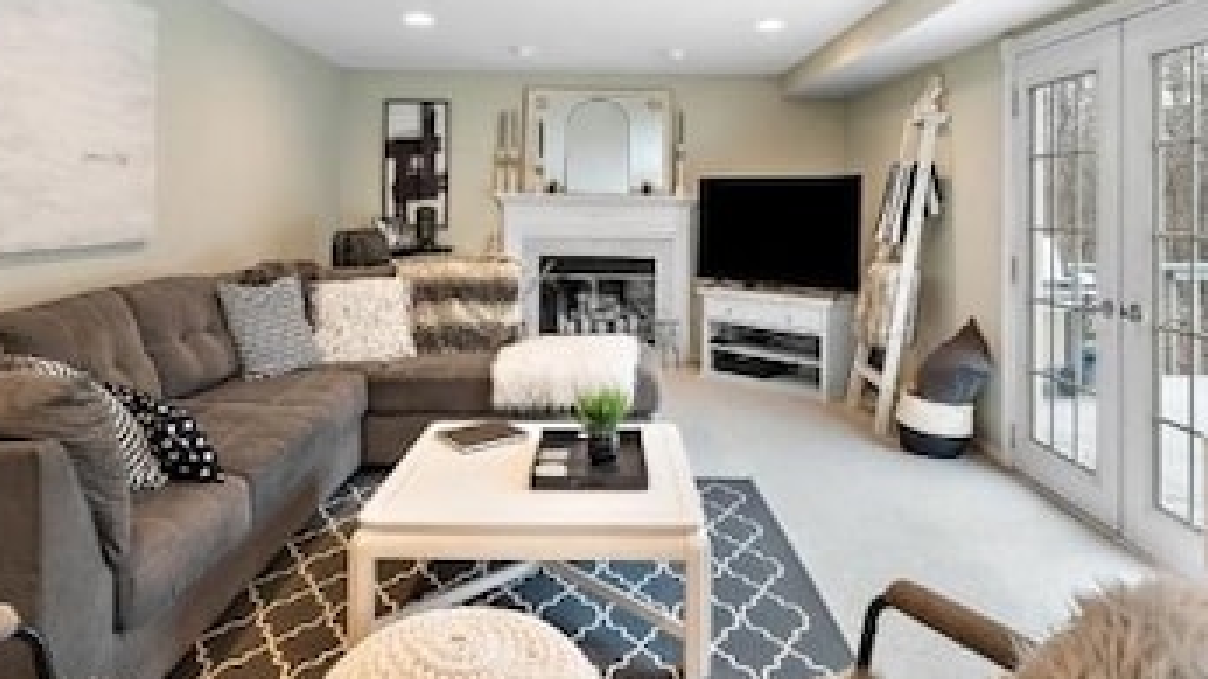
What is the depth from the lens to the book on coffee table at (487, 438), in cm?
275.1
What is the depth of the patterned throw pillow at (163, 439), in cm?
235.4
